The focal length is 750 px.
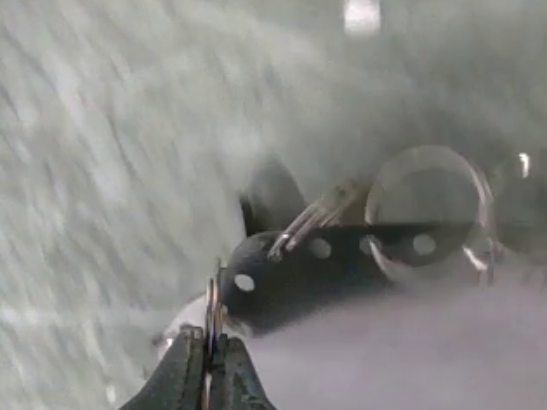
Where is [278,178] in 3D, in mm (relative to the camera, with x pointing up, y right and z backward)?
(7, 1, -211)

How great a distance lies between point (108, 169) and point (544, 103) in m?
0.136

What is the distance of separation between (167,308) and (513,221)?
0.116m

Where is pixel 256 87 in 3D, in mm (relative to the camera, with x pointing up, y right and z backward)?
(32, -5, -209)

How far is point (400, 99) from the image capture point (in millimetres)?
188

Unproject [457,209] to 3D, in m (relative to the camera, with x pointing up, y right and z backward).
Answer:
(-0.001, 0.045, -0.186)

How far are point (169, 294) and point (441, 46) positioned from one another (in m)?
0.116

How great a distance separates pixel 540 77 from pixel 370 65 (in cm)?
4.1

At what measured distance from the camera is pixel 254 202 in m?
0.218

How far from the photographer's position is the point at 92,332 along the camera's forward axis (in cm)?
26.6

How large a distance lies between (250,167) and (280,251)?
4.5cm

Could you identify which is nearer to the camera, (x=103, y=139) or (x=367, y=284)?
(x=367, y=284)

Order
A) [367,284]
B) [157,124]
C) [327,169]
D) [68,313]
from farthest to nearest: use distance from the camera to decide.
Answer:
[68,313]
[157,124]
[327,169]
[367,284]

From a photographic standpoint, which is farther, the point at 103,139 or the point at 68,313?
the point at 68,313

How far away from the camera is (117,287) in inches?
10.01

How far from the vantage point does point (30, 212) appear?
27.0 centimetres

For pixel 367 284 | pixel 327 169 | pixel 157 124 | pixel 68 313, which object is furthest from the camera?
pixel 68 313

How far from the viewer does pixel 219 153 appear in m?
0.220

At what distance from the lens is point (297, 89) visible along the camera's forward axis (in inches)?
7.97

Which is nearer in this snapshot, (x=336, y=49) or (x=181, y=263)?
(x=336, y=49)

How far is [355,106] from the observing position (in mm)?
195

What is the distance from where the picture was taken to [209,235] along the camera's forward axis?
22.8cm

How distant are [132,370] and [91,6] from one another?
12.2 cm
